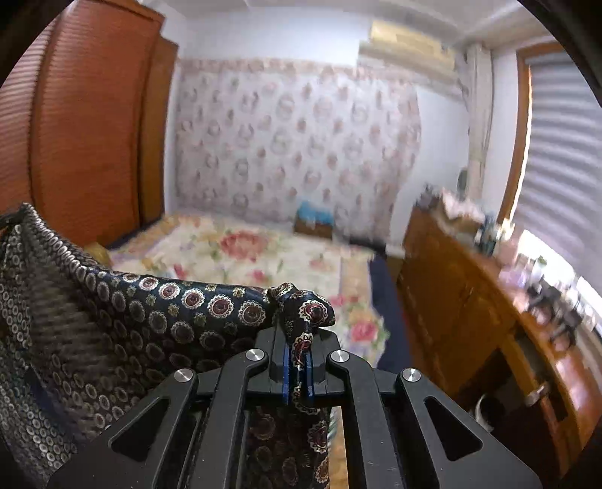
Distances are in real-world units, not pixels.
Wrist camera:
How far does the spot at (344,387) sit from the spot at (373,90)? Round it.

about 2.2 m

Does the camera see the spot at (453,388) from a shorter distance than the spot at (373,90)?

yes

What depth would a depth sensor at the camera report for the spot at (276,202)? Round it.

about 2.1 m

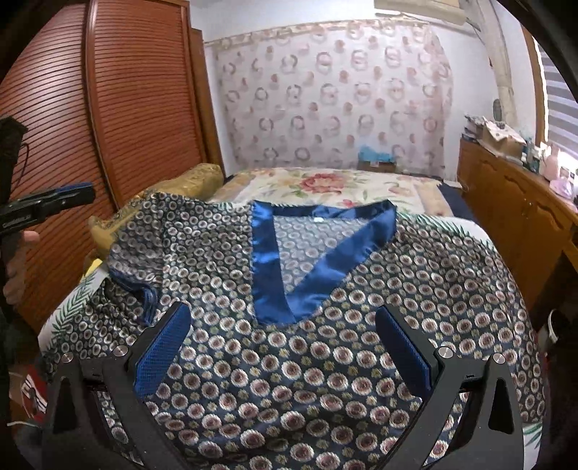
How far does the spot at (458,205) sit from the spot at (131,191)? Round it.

about 1.6 m

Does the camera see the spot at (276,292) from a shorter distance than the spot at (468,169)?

yes

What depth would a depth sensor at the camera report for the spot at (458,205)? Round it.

about 0.9 m

